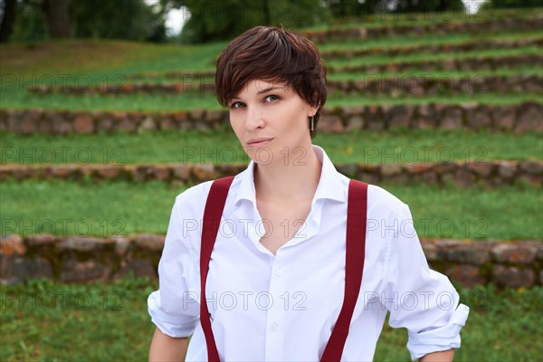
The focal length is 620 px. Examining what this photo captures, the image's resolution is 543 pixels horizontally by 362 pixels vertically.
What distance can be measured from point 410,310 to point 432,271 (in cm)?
12

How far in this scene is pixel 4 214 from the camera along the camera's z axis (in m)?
5.86

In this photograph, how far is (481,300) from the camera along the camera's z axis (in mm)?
4598

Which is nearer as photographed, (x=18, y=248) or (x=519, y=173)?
(x=18, y=248)

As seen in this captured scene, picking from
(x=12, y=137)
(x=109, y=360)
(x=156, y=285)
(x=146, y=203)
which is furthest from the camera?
(x=12, y=137)

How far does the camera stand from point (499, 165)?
22.2 feet

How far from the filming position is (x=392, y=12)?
27.7 metres

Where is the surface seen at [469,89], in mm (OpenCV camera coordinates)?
(3172, -1474, 9961)

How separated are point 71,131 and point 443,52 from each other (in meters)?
7.26

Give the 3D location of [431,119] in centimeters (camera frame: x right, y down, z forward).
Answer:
(225, -87, 875)

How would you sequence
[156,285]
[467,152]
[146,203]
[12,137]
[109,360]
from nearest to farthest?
[109,360], [156,285], [146,203], [467,152], [12,137]

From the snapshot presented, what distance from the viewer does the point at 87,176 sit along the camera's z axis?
7.25 m

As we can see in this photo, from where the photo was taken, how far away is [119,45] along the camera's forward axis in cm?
1773

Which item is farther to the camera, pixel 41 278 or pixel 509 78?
pixel 509 78

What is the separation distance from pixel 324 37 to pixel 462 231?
963 cm

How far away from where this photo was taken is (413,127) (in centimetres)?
883

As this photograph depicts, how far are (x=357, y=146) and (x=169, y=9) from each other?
22.7 m

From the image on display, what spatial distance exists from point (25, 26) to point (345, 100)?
74.8ft

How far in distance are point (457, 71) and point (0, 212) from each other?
8.00 metres

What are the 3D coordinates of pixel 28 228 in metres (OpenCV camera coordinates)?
(-2.12, 0.41, 5.42)

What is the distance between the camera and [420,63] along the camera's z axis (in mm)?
11039

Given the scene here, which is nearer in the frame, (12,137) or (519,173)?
(519,173)

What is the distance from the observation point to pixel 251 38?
163cm
